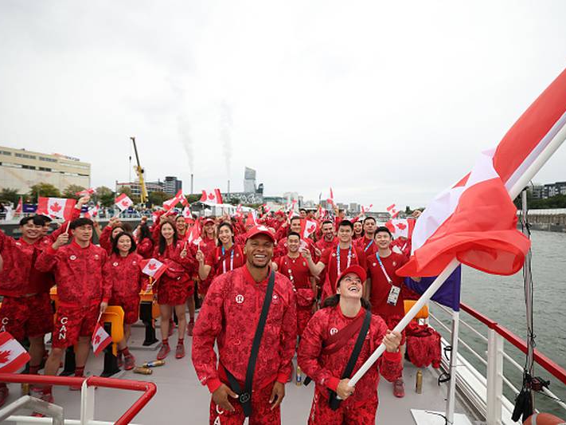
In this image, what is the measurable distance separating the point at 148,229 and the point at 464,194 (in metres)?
5.44

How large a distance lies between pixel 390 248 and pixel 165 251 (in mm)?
3184

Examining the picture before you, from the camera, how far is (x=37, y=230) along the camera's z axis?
11.4ft

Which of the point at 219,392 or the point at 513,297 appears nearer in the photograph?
the point at 219,392

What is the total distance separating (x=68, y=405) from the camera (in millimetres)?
3011

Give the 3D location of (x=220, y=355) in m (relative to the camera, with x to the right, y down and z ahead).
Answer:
(-0.40, 0.94, 1.84)

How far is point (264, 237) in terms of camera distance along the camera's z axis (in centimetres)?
191

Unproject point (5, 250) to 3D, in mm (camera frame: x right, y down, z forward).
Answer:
(-2845, 397, 3009)

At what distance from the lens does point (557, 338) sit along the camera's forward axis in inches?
363

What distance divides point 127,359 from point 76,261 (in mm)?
1442

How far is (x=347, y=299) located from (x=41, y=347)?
147 inches

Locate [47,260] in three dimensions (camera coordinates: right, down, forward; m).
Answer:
(-2.52, 0.52, 3.11)

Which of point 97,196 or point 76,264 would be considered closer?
point 76,264

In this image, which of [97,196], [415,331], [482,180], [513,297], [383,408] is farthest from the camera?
[97,196]

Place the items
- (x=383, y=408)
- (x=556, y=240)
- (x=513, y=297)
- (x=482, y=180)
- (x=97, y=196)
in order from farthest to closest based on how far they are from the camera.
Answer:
(x=97, y=196), (x=556, y=240), (x=513, y=297), (x=383, y=408), (x=482, y=180)

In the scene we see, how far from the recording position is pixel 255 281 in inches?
74.3

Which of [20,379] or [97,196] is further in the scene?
[97,196]

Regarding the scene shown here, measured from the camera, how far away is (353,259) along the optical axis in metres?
3.47

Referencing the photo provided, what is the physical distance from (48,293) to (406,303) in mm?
4407

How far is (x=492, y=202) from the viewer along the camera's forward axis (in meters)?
1.44

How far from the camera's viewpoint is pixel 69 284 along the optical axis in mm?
3114

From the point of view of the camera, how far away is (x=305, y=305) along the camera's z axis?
11.5 ft

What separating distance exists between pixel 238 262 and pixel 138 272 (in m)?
1.32
